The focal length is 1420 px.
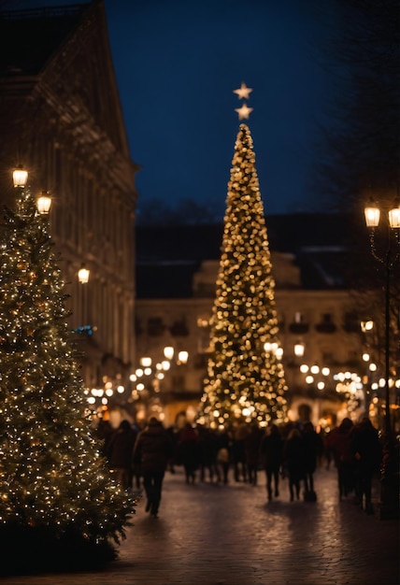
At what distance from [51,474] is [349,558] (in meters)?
3.77

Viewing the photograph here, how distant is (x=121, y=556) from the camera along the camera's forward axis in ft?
60.0

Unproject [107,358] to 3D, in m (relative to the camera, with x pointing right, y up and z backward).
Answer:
(-4.60, -3.26, -70.31)

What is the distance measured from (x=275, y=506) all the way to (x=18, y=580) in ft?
43.6

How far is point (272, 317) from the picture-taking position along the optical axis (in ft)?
163

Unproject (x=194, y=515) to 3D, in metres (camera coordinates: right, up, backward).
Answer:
(-0.09, -4.08, -26.02)

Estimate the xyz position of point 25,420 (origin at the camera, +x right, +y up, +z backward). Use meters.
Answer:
(-2.09, -1.53, -17.06)

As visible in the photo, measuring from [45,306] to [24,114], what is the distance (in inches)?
1250

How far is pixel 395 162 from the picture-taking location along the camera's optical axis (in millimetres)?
30484

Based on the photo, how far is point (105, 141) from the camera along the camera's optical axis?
70875mm

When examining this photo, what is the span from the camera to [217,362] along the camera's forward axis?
1939 inches

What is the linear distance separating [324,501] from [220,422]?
731 inches

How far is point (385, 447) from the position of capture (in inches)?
951

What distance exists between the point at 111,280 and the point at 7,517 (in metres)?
59.6

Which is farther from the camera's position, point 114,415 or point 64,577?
point 114,415

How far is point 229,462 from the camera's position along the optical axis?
42.6 metres

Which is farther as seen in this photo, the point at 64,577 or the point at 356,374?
the point at 356,374

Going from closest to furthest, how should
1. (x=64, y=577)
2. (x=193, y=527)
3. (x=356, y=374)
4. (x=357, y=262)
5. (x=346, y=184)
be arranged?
1. (x=64, y=577)
2. (x=193, y=527)
3. (x=346, y=184)
4. (x=357, y=262)
5. (x=356, y=374)

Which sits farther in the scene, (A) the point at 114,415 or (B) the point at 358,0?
(A) the point at 114,415

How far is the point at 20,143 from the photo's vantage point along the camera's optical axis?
132 feet

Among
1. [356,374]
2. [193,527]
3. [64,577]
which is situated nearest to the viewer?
[64,577]

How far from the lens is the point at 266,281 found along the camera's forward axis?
162 feet

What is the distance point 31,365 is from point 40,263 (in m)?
1.35
